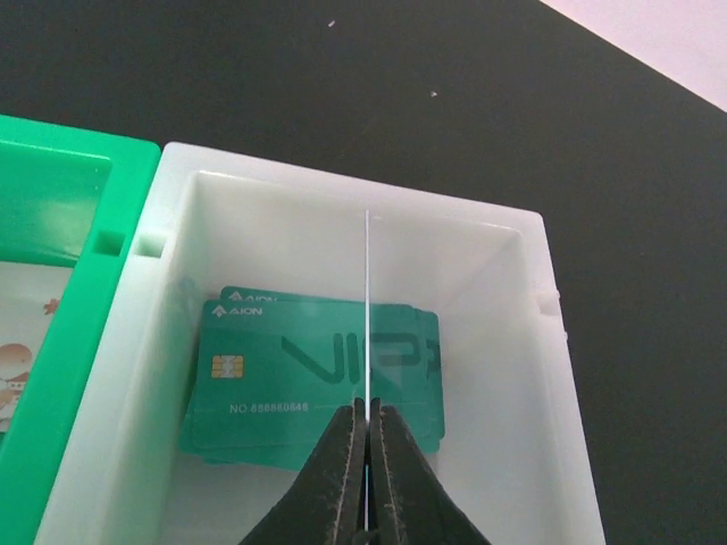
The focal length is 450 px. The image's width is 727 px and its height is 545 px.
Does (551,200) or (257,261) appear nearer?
(257,261)

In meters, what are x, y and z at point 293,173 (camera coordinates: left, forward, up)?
(0.021, 0.131, 0.030)

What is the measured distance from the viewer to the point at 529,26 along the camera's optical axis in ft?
1.22

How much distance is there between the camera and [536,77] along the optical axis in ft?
1.11

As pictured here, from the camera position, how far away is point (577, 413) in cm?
11.8

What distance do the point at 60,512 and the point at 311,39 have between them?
11.51 inches

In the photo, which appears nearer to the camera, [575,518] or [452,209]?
[575,518]

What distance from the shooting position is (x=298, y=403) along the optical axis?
16.1cm

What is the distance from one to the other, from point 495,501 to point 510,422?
25 millimetres

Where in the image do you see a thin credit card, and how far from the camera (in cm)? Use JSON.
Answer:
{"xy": [392, 329], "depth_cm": 18.2}

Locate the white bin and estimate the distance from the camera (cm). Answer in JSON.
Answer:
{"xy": [500, 341], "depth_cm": 14.5}

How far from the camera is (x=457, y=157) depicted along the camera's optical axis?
0.894ft

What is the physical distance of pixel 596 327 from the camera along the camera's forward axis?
23.5cm

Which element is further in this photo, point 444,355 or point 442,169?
point 442,169

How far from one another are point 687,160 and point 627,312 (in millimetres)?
170

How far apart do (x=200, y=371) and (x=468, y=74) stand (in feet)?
0.90

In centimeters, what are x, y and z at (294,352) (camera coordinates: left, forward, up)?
(2.6, 16.9, -2.9)

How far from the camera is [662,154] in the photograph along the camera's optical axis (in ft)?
1.08

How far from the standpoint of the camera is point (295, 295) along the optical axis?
0.587 feet
